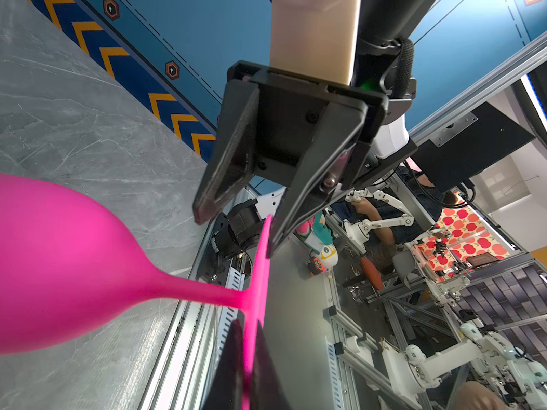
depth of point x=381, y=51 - 18.2 cm
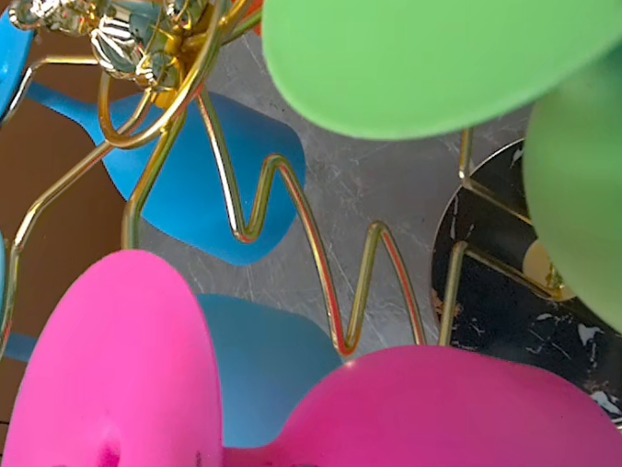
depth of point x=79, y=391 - 13.3 cm
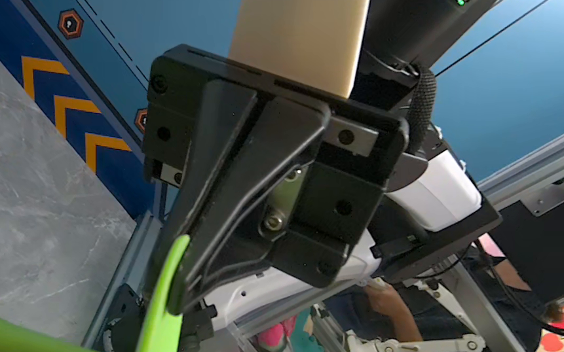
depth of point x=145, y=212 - 79.4 cm
